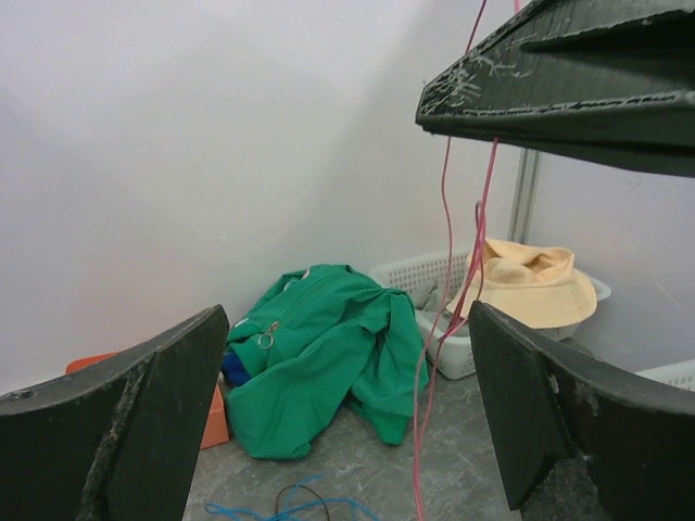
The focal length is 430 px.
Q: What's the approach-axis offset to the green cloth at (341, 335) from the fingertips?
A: It's 21.2 cm.
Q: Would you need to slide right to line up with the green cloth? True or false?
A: false
